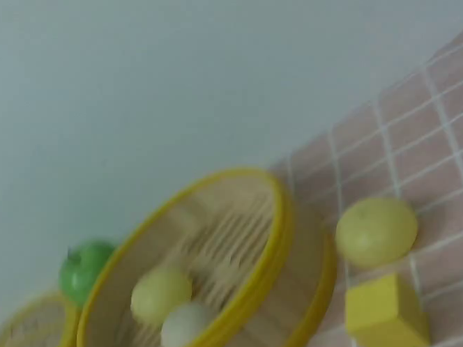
To pick up the yellow bun, how wide is it across? Give it in cm.
roughly 5.4 cm
How distant is the yellow cube at [386, 315] from the yellow bun at [376, 232]? Give it in cm.
roughly 7.9 cm
